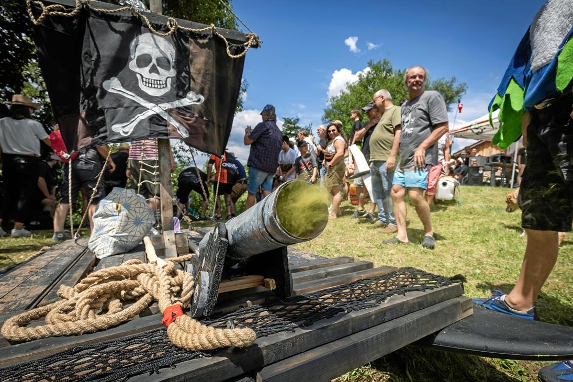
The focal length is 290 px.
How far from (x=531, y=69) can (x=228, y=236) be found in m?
2.06

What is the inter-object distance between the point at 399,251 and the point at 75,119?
13.9 feet

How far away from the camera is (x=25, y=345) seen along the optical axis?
43.9 inches

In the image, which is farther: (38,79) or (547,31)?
(38,79)

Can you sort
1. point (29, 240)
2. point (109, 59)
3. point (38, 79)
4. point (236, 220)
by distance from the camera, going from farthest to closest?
point (38, 79) > point (29, 240) > point (109, 59) > point (236, 220)

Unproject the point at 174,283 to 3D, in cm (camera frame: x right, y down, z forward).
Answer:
(-63, 52, 161)

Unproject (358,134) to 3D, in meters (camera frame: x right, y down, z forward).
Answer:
(1.73, -1.36, 6.88)

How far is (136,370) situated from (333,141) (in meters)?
5.70

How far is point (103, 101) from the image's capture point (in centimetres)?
304

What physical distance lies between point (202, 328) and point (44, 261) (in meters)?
2.36

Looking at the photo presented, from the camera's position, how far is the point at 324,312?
4.15 feet

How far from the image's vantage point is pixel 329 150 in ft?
21.3

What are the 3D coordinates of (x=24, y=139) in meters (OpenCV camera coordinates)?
(-4.76, -0.94, 5.26)

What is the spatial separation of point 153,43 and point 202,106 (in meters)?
0.81

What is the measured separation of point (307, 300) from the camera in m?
1.43

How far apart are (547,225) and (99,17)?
14.0 ft

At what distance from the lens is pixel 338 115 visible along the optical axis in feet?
124

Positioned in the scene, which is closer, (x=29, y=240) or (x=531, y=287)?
(x=531, y=287)

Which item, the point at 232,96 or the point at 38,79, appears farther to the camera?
the point at 38,79

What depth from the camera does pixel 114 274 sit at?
1577 millimetres

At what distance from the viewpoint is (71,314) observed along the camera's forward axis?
4.38ft

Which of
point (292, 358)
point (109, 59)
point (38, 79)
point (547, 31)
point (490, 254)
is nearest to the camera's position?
point (292, 358)

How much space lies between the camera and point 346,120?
31.9m
